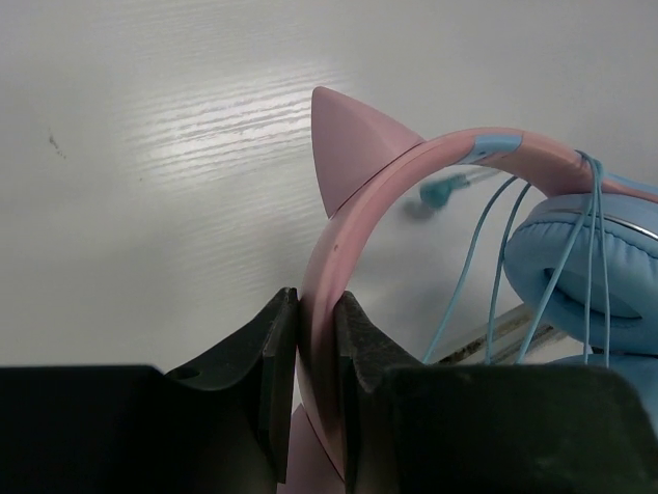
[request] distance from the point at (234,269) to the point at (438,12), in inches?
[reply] 9.4 in
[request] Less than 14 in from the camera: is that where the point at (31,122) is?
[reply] yes
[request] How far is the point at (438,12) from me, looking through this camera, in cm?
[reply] 29.7 cm
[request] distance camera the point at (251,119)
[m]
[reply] 0.240 m
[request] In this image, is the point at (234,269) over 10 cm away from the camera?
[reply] yes
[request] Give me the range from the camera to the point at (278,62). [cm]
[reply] 25.0 cm
